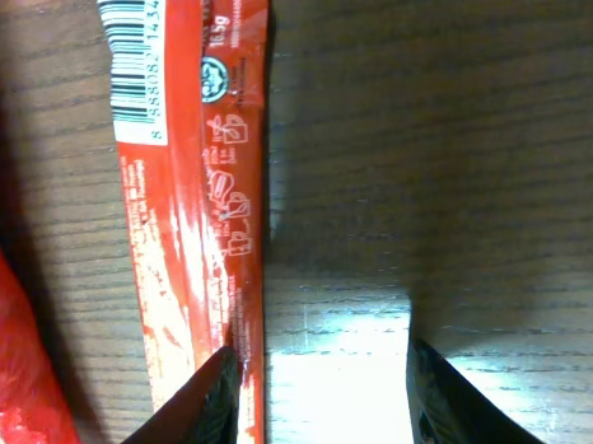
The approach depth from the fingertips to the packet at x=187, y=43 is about 1.3 cm.
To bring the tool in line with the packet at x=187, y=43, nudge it left.
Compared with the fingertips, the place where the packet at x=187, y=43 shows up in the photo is higher.
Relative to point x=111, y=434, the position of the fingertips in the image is higher.
